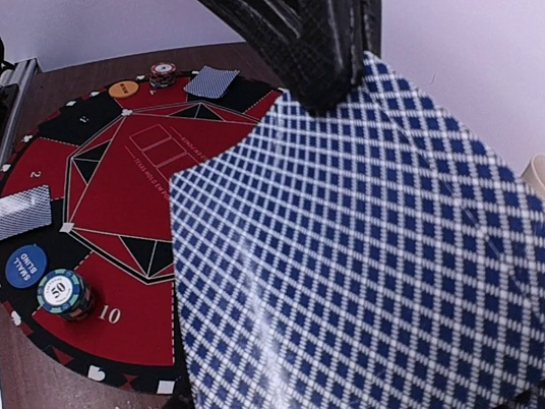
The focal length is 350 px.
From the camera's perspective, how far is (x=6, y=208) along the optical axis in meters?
0.31

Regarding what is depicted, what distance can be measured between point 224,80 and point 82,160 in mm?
251

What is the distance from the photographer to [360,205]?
0.188 ft

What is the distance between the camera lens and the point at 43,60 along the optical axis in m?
0.56

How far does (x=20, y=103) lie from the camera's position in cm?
45.0

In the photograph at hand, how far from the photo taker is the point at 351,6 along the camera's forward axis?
6.1 centimetres

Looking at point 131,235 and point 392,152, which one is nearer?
point 392,152

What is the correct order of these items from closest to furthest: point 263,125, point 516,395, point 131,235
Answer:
point 516,395, point 263,125, point 131,235

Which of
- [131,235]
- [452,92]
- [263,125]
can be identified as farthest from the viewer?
[452,92]

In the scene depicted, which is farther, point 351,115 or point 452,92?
point 452,92

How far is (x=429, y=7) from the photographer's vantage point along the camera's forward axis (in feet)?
1.76

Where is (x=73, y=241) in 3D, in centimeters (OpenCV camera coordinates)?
(-19.7, 3.9, 30.4)

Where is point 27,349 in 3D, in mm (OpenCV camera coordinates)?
(-210, 125, 228)

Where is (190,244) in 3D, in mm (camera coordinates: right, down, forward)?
(-19, 9, 79)

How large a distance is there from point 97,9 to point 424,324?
73.5cm

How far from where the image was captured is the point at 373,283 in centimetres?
5.1

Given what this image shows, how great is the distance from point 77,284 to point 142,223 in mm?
101

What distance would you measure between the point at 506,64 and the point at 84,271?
63.7 cm

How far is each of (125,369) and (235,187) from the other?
9.06 inches

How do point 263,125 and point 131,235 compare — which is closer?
point 263,125

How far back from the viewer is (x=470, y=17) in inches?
18.31

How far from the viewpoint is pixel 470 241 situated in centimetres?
4.3

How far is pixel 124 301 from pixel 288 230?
0.26 m
